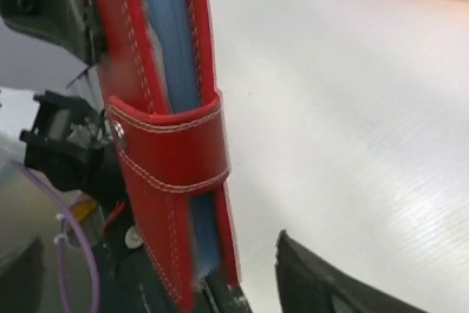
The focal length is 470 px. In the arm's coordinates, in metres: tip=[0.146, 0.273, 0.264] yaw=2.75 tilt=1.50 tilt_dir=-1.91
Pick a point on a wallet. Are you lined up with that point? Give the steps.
Wallet: pixel (163, 103)
Spot straight below the gripper: (159, 249)
Offset right in the image ≈ 0.034 m
Offset up in the image ≈ 0.011 m
Image right, in the arm's axes = (cos(yaw), sin(yaw)) = (cos(2.75), sin(2.75)) = (-0.924, 0.382)
Image up, in the arm's axes = (-sin(yaw), cos(yaw)) = (-0.382, -0.924)
Move = offset right * image right + offset up * image up = 0.034 * (-0.924, 0.382) + 0.011 * (-0.382, -0.924) = (-0.036, 0.003) m
New position = tip + move = (0.146, 0.273) + (-0.036, 0.003) = (0.110, 0.276) m
Distance to move = sqrt((-0.036)^2 + 0.003^2) = 0.036 m
Lined up (within 0.02 m)? 0.036 >= 0.02, so no
